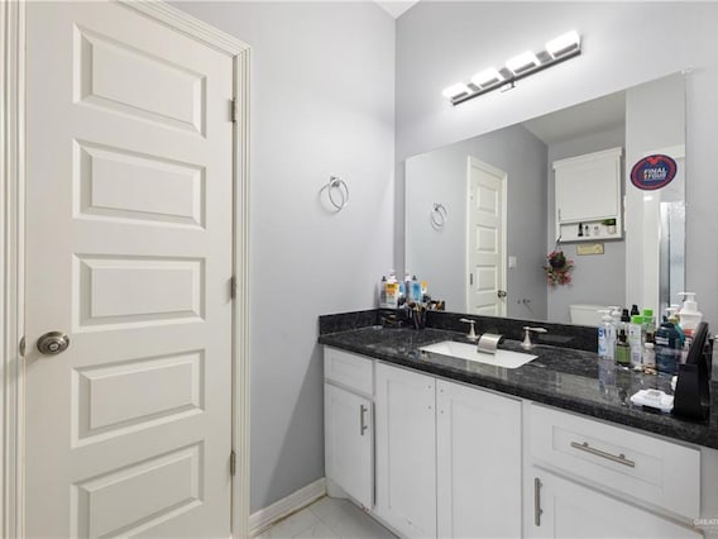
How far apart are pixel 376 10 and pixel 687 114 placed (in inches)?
69.8

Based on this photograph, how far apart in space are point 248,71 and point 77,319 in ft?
3.98

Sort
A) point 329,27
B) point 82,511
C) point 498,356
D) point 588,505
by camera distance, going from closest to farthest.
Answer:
point 588,505 < point 82,511 < point 498,356 < point 329,27

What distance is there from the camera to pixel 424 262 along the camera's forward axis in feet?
7.01

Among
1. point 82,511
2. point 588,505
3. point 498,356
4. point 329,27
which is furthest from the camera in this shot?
point 329,27

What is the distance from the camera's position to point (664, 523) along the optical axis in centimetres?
82

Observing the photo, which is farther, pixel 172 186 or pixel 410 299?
pixel 410 299

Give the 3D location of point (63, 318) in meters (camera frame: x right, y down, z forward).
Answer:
(-0.96, 0.16, 1.11)

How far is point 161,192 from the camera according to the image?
1.30 metres

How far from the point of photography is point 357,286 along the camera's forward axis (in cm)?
205

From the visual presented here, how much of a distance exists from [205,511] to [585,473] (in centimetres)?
143

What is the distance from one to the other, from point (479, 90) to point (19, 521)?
252 cm

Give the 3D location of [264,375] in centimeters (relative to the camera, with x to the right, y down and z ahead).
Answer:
(-45, 51, 164)

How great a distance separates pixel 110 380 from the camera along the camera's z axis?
120cm

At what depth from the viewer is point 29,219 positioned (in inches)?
41.7

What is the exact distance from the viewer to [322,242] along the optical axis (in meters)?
1.87

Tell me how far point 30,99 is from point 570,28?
2.09m

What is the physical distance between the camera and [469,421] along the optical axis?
1.20 meters

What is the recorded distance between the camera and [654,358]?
119 centimetres

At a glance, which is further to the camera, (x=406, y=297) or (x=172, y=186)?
(x=406, y=297)

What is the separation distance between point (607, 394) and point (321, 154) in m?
1.61

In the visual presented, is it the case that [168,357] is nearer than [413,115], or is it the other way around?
[168,357]

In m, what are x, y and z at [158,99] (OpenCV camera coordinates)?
(-0.76, -0.64, 1.29)
